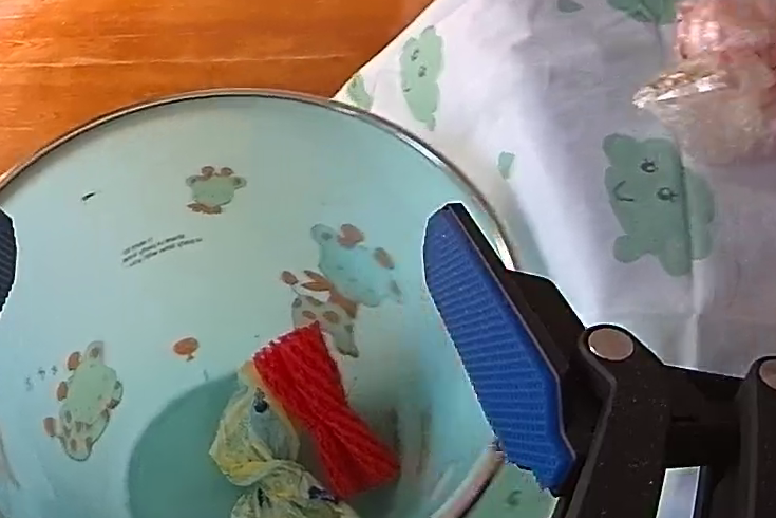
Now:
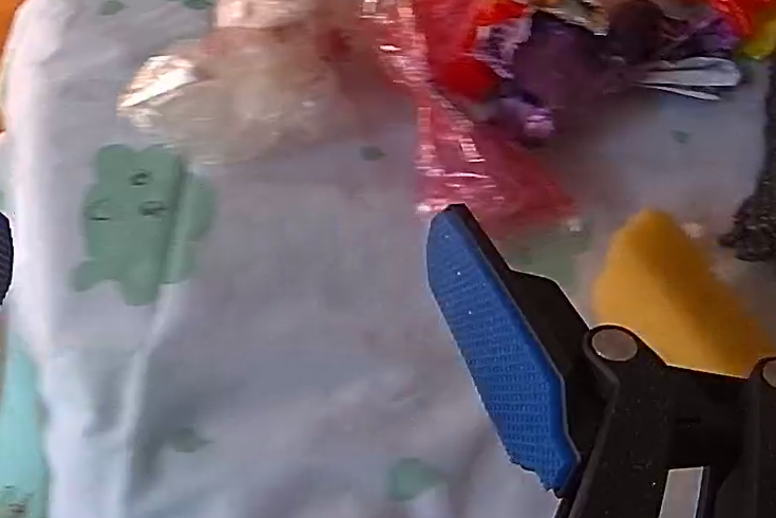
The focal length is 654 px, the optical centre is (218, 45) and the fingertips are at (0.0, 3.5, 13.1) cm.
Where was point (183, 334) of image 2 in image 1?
[715, 303]
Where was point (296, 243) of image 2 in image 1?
[771, 235]
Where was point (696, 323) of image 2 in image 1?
out of view
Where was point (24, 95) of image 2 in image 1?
[496, 73]
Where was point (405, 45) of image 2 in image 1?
out of view
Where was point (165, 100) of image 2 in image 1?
[693, 100]
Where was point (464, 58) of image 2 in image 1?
out of view
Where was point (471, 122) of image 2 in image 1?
out of view
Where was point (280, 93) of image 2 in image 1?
[755, 109]
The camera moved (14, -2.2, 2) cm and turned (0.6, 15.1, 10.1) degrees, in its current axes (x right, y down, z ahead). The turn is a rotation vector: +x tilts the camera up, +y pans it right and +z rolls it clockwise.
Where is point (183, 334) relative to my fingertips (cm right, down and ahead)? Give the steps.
Same point in image 1: (715, 303)
Lens distortion: too large to triangulate
Depth by eye ≈ 17.4 cm
Right of the camera ≈ -1.0 cm
Down from the camera ≈ 8.3 cm
From the fingertips = (right, down, depth) − fingertips = (-1.0, 8.3, 17.4) − (0.0, 3.5, 13.1) = (-1.0, 4.8, 4.3) cm
Is that point where the fingertips would close? no
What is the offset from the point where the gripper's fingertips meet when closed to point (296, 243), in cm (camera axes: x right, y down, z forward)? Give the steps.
Same point in image 1: (771, 235)
Lens distortion: too large to triangulate
Depth by eye ≈ 19.9 cm
Right of the camera ≈ 2.5 cm
Down from the camera ≈ 6.3 cm
From the fingertips = (right, down, depth) − fingertips = (2.5, 6.3, 19.9) − (0.0, 3.5, 13.1) = (2.5, 2.8, 6.8) cm
Is that point where the fingertips would close? no
